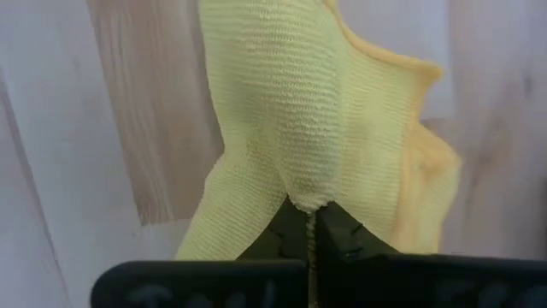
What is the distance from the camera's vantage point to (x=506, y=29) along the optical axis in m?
0.147

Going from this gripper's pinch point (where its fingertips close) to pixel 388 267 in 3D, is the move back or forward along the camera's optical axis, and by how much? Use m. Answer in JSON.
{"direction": "back", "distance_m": 0.067}

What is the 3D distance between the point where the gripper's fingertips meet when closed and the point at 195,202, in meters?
0.060

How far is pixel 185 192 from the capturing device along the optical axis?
139 millimetres

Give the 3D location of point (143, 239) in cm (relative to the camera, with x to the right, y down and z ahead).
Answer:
(-6.7, 4.3, 14.0)

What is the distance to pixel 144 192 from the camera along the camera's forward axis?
5.40 inches

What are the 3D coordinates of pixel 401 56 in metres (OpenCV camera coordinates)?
(0.061, -0.048, 0.133)

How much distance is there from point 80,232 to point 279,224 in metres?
0.116

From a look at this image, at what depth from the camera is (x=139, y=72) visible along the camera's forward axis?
13.0 centimetres

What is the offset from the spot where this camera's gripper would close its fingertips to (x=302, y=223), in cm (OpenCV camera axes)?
(-0.3, 0.1, -3.1)

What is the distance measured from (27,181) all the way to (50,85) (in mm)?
48

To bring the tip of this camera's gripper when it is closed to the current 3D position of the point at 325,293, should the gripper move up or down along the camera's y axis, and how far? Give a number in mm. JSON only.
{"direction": "down", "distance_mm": 20}

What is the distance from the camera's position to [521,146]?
0.156 meters

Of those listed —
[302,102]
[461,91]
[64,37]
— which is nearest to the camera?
[302,102]

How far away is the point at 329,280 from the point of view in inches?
2.86

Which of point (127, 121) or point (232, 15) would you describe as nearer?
point (232, 15)

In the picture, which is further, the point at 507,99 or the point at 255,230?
the point at 507,99

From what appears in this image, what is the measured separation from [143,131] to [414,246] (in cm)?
14.8

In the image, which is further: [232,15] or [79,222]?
[79,222]

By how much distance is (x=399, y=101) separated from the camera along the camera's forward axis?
5.32 inches

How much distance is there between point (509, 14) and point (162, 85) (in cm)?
18.4

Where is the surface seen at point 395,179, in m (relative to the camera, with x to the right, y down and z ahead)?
(0.059, 0.011, 0.134)

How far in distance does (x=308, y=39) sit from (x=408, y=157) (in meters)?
0.081

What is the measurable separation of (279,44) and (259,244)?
2.61 inches

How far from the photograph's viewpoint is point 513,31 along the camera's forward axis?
0.147 metres

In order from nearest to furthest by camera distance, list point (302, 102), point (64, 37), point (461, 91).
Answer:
point (302, 102)
point (64, 37)
point (461, 91)

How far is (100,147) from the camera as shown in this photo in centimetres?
13.2
